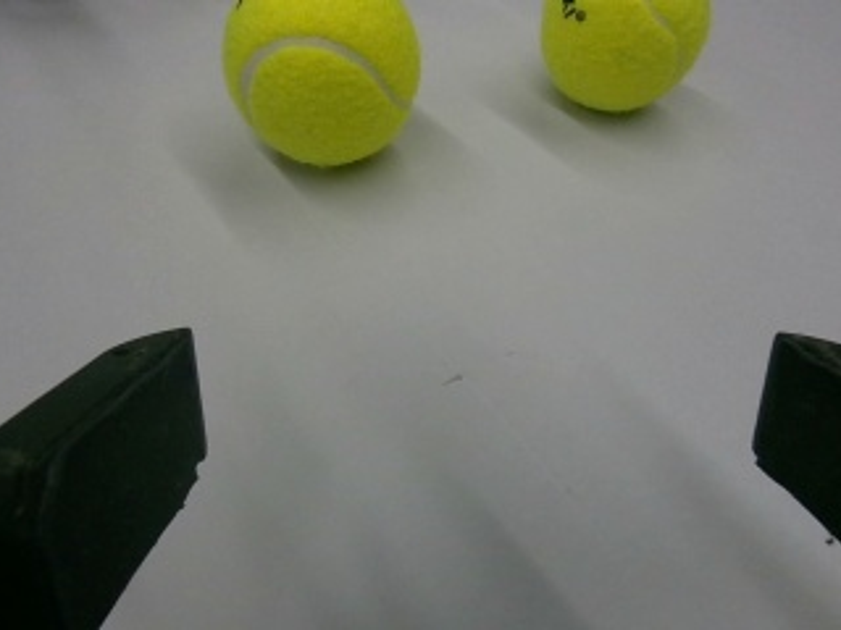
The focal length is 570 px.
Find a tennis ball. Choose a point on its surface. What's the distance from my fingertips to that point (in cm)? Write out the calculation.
Where the fingertips would meet: at (475, 347), depth ≈ 11.2 cm
Tennis ball: at (321, 56), depth ≈ 16.7 cm
Ahead = object depth - fingertip depth = 16.7 - 11.2 = 5.5 cm
Right of the fingertips ≈ -4.0 cm
Down from the fingertips ≈ -8.2 cm
Total distance = √(ahead² + right² + down²) = √(5.5² + (-4.0)² + (-8.2)²) = 10.7 cm
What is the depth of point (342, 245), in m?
0.19
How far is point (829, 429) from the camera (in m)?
0.08
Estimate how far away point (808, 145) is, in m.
0.25
